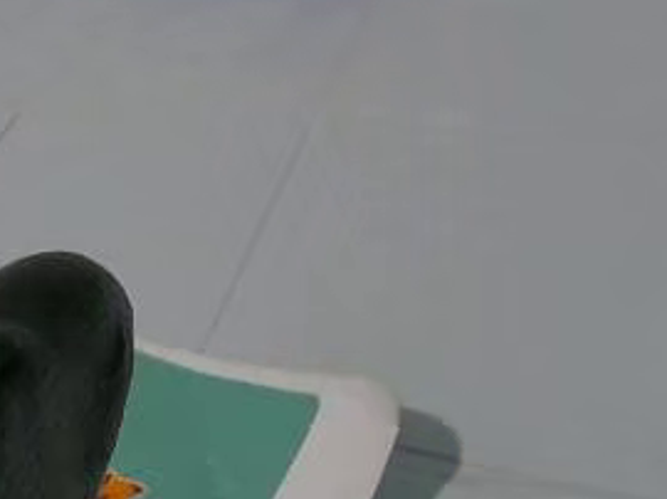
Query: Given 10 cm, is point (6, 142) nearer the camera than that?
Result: No
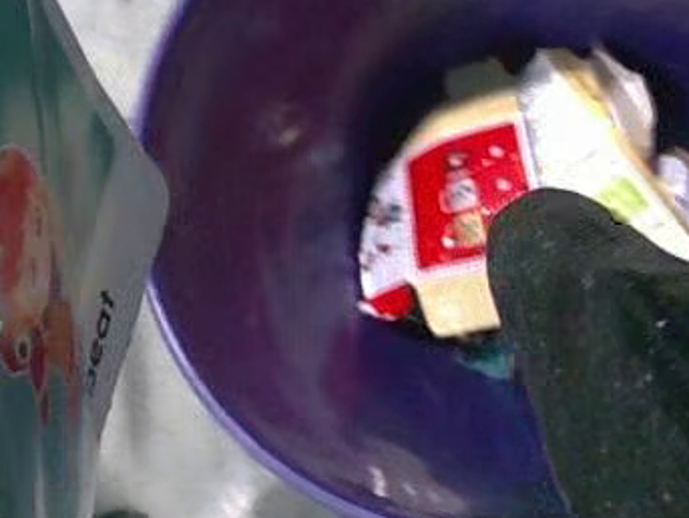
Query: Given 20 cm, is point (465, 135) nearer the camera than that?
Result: No
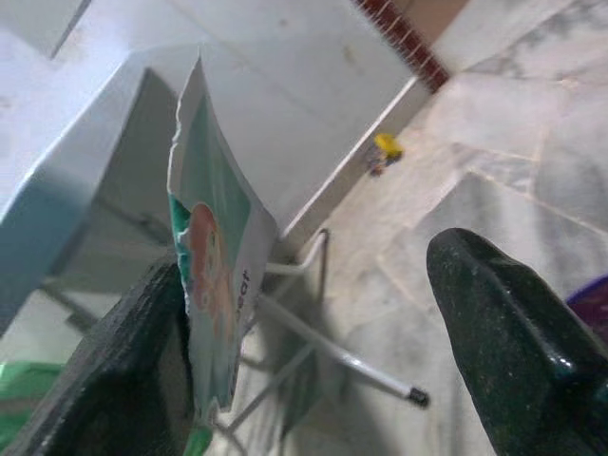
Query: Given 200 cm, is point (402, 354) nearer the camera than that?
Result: Yes
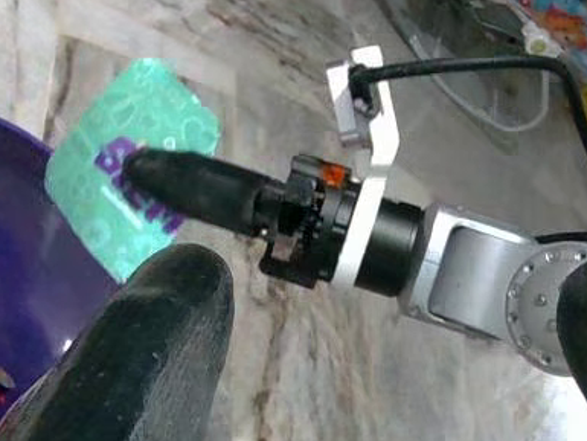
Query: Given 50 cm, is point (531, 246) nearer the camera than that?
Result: Yes
